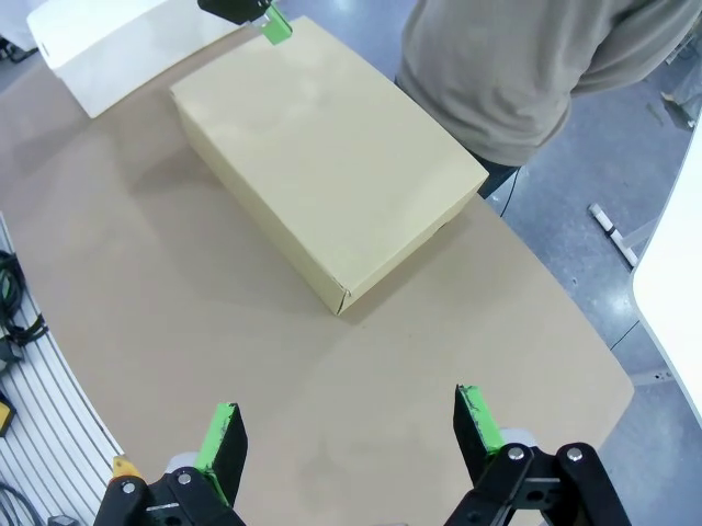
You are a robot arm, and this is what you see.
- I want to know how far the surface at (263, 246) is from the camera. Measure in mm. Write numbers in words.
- five hundred two millimetres
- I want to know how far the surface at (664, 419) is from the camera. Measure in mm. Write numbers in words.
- one thousand three hundred seventy millimetres
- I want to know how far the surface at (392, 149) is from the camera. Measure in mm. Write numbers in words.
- four hundred twenty millimetres
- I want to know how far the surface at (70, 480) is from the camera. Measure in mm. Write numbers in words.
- four hundred eighty-nine millimetres
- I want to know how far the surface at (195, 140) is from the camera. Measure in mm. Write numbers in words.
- four hundred seventy-nine millimetres
